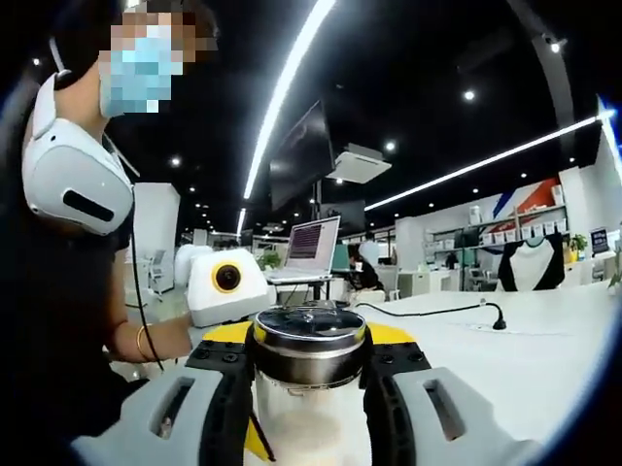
Operator: I'd like to know the distance between the spot at pixel column 224, row 212 and the spot at pixel column 321, row 84. Answer in feet. No need to be exact.
Robot: Between the spot at pixel column 224, row 212 and the spot at pixel column 321, row 84, the distance is 15ft.
Operator: Determine the distance from the spot at pixel column 209, row 225 to the laptop seen at column 311, row 250. Answer in feet. No need to be exact.
Robot: In the real scene, the spot at pixel column 209, row 225 and the laptop seen at column 311, row 250 are separated by 17ft, point to point.
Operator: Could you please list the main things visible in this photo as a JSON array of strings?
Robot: ["gripper jaws", "container with a shiny metal lid", "person wearing a face mask", "white handheld device with a round lens-like part", "laptop", "white table", "black cable", "dark hanging screen", "ceiling lights", "shelves", "plants", "black and white garment-like item"]
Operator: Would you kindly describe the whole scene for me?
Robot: A gripper is holding a container with a shiny metal lid above a white table in a bright office-like room with a black ceiling and long strip lights. On the left stands a person in dark clothing and a blue face mask, with white devices near their shoulder and hand. Further back there are an open laptop, dark screens, shelves and another person.
Operator: Camera distance of the spot at pixel column 349, row 141, in feet? No need to be exact.
Robot: From the look of it, the spot at pixel column 349, row 141 is 10ft from the camera.
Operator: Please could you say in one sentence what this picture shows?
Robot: The picture shows a gripper holding a metal-lidded container in an office-like room, with a masked person standing to the left.
Operator: How far is the spot at pixel column 199, row 240 from where the picture was taken, in feet? No need to be exact.
Robot: The distance between the camera and the spot at pixel column 199, row 240 comes out to 17ft.
